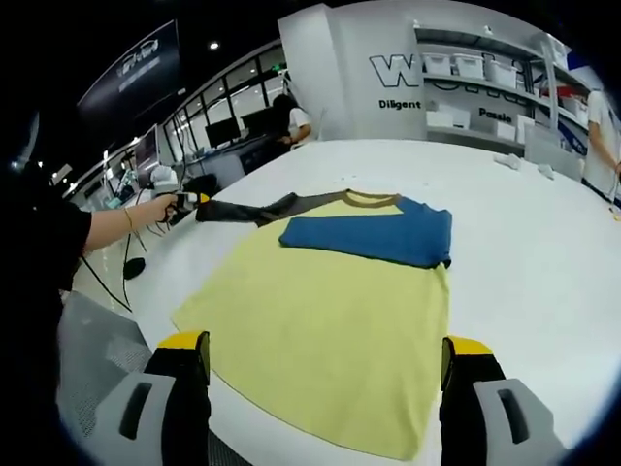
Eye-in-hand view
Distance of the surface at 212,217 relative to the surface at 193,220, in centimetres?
10.5 centimetres

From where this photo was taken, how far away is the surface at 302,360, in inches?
7.5 inches

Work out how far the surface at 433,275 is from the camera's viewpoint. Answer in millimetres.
240 millimetres

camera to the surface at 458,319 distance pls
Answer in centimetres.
18.4 centimetres

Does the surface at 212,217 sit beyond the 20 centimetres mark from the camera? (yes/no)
yes

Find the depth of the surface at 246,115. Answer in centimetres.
310.2 centimetres

